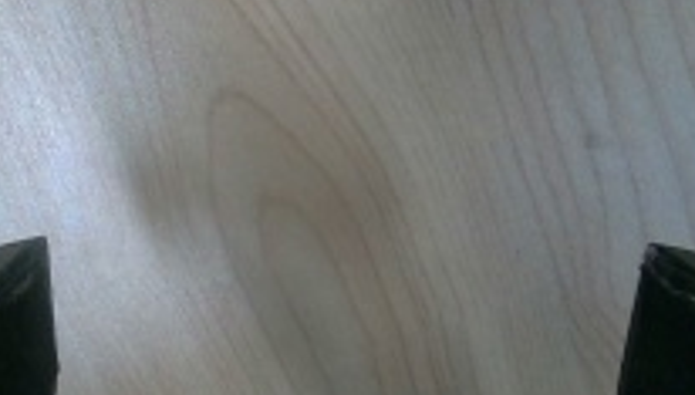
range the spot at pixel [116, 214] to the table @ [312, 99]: 0.04 meters
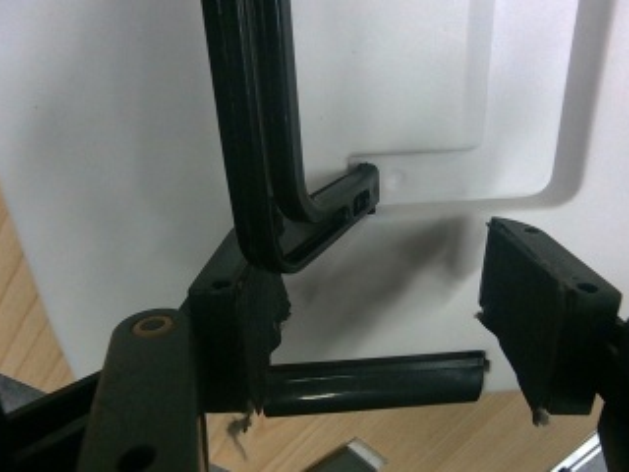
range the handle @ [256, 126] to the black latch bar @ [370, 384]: 0.10 meters
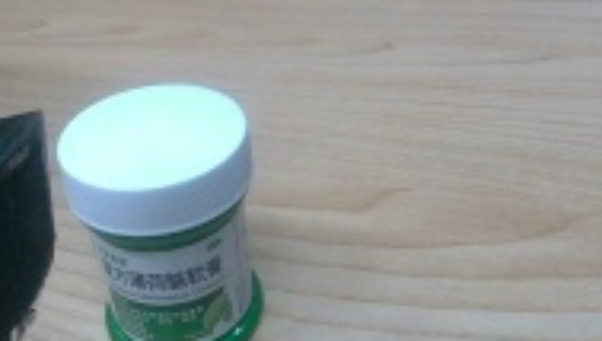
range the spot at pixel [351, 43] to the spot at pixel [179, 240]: 0.18 meters
